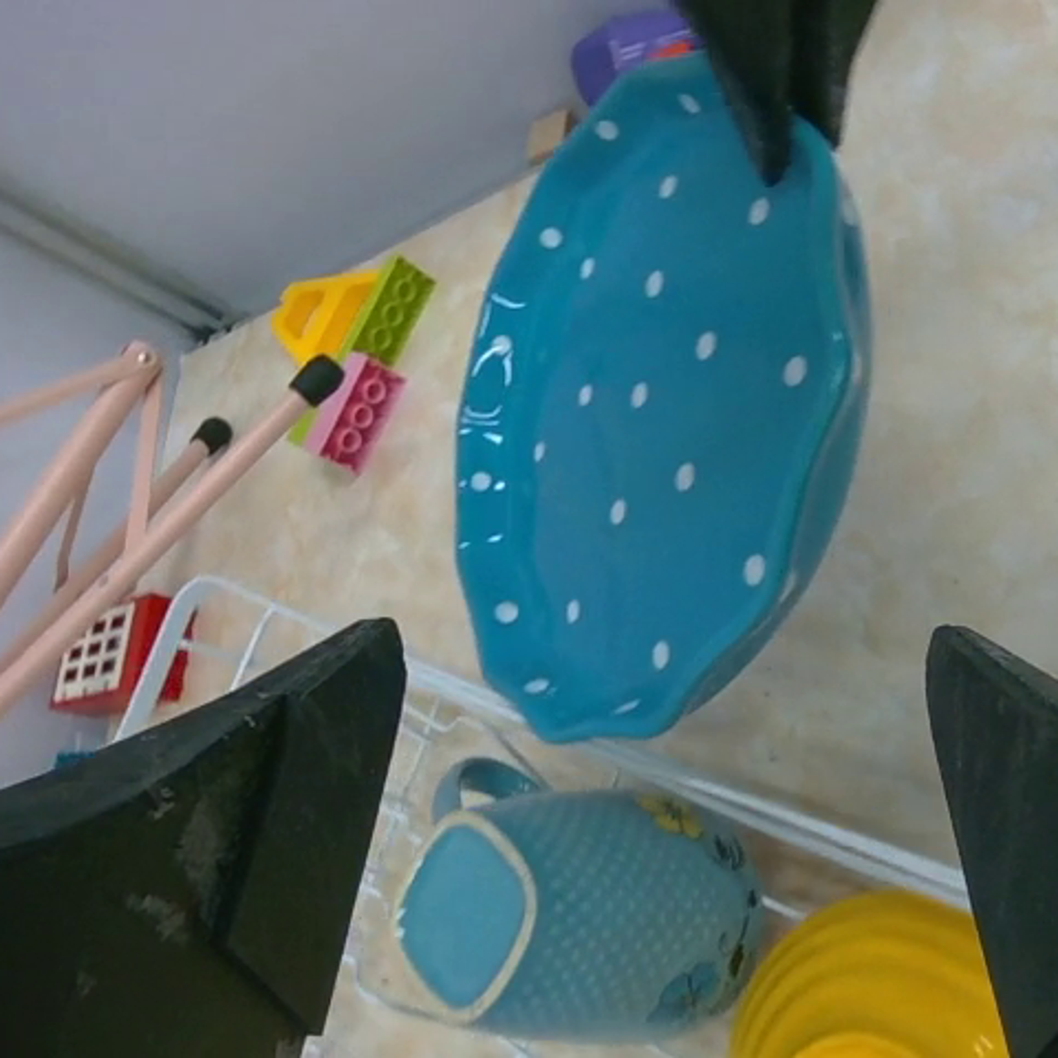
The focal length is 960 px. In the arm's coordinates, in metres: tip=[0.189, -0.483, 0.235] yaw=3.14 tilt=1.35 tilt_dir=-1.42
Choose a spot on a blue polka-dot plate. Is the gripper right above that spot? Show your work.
Blue polka-dot plate: at (664, 402)
Going straight down, the gripper lands at: (1035, 817)
Error right in the image ~ -0.046 m
Error up in the image ~ 0.099 m
Image right, in the arm's axes = (cos(yaw), sin(yaw)) = (cos(3.14), sin(3.14)) = (-1.000, 0.002)
Image up, in the arm's axes = (-sin(yaw), cos(yaw)) = (-0.002, -1.000)
Move = error right * image right + error up * image up = -0.046 * (-1.000, 0.002) + 0.099 * (-0.002, -1.000) = (0.046, -0.099) m
Goal = tip + move = (0.189, -0.483) + (0.046, -0.099) = (0.235, -0.582) m
Length of the move = sqrt(0.046**2 + (-0.099)**2) = 0.109 m
Lined up (within 0.02 m)? 0.109 >= 0.02, so no
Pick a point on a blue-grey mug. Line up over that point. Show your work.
Blue-grey mug: at (580, 915)
Going straight down, the gripper lands at: (1035, 817)
Error right in the image ~ -0.094 m
Error up in the image ~ -0.032 m
Image right, in the arm's axes = (cos(yaw), sin(yaw)) = (cos(3.14), sin(3.14)) = (-1.000, 0.002)
Image up, in the arm's axes = (-sin(yaw), cos(yaw)) = (-0.002, -1.000)
Move = error right * image right + error up * image up = -0.094 * (-1.000, 0.002) + (-0.032) * (-0.002, -1.000) = (0.094, 0.032) m
Goal = tip + move = (0.189, -0.483) + (0.094, 0.032) = (0.283, -0.451) m
Length of the move = sqrt(0.094**2 + 0.032**2) = 0.099 m
Already lined up (within 0.02 m)? 0.099 >= 0.02, so no
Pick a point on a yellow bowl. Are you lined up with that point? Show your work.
Yellow bowl: at (871, 986)
Going straight down, the gripper lands at: (1035, 817)
Error right in the image ~ -0.034 m
Error up in the image ~ -0.050 m
Image right, in the arm's axes = (cos(yaw), sin(yaw)) = (cos(3.14), sin(3.14)) = (-1.000, 0.002)
Image up, in the arm's axes = (-sin(yaw), cos(yaw)) = (-0.002, -1.000)
Move = error right * image right + error up * image up = -0.034 * (-1.000, 0.002) + (-0.050) * (-0.002, -1.000) = (0.034, 0.050) m
Goal = tip + move = (0.189, -0.483) + (0.034, 0.050) = (0.223, -0.433) m
Length of the move = sqrt(0.034**2 + 0.050**2) = 0.060 m
Lined up (within 0.02 m)? 0.060 >= 0.02, so no
